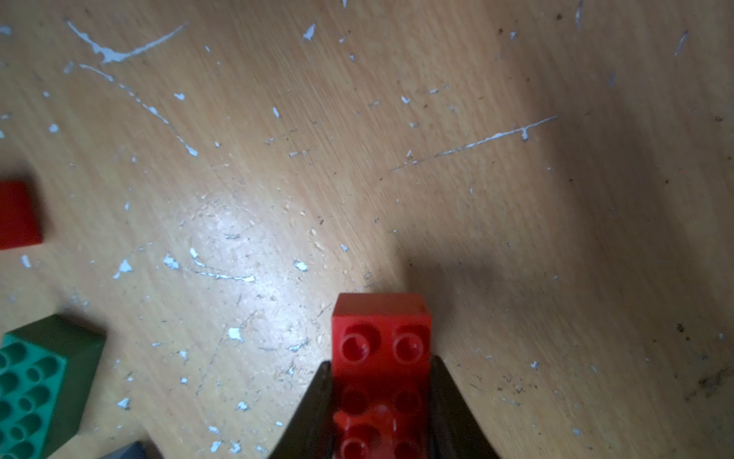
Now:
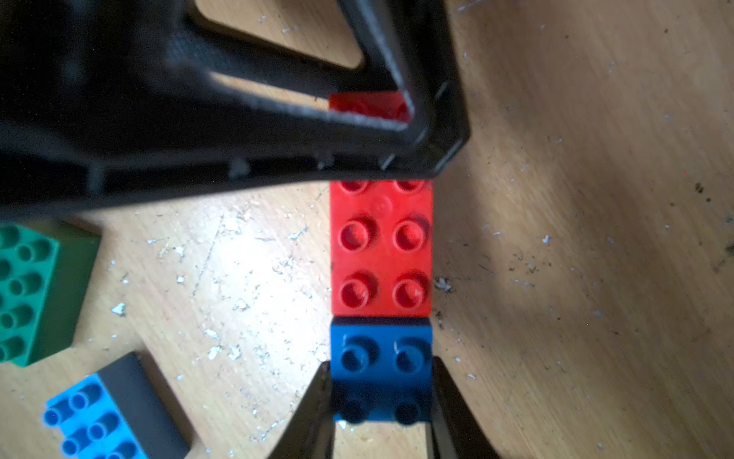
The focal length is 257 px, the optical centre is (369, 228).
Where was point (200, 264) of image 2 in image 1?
[203, 368]
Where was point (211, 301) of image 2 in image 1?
[213, 401]
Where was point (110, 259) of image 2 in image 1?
[115, 358]
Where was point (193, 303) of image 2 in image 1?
[196, 402]
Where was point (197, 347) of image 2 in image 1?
[199, 440]
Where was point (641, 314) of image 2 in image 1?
[615, 433]
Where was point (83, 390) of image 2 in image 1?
out of view
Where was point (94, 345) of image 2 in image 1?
[100, 434]
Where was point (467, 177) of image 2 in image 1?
[464, 305]
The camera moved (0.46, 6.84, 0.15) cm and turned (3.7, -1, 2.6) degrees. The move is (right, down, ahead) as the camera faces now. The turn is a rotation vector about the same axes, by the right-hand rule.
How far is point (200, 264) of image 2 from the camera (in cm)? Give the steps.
Same point in image 1: (203, 368)
Lens distortion: small, but non-square pixels can throw off triangulation
Depth ≈ 14.0 cm
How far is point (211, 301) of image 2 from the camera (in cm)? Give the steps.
Same point in image 1: (213, 401)
Lens distortion: small, but non-square pixels can throw off triangulation
Depth ≈ 14.1 cm
